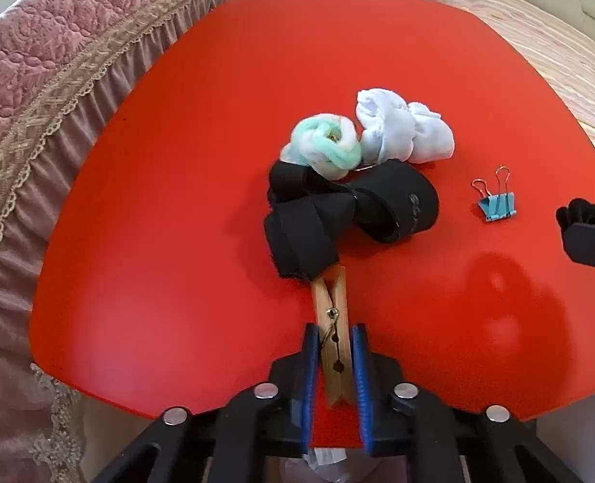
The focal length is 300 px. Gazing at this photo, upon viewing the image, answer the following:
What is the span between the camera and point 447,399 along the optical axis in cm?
10.9

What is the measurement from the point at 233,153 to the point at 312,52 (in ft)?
0.534

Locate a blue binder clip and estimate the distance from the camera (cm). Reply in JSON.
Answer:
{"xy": [498, 206], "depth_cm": 14.9}

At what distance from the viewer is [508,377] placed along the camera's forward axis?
109 mm

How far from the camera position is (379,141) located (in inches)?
5.37

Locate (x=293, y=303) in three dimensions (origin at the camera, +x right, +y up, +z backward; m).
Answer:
(-0.002, -0.029, -0.135)

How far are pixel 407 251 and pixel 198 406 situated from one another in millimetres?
128

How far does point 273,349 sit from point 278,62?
0.250 m

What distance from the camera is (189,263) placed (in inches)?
5.82

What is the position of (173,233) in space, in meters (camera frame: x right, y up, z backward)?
(-0.070, 0.005, -0.157)

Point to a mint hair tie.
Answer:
[327,143]

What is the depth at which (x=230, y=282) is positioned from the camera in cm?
14.2

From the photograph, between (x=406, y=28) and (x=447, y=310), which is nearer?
(x=447, y=310)

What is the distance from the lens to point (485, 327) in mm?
124

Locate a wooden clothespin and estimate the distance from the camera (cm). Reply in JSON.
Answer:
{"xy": [333, 321], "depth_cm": 11.8}

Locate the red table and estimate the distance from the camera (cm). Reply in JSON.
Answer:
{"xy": [187, 235], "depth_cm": 15.6}

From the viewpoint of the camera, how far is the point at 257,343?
0.417ft

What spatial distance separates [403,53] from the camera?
26.5 cm

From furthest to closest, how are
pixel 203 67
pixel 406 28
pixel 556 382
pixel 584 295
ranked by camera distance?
pixel 406 28 → pixel 203 67 → pixel 584 295 → pixel 556 382

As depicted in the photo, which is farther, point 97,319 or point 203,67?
point 203,67

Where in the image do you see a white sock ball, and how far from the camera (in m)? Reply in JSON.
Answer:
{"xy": [404, 133], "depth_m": 0.140}

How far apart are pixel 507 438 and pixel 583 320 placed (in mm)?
150
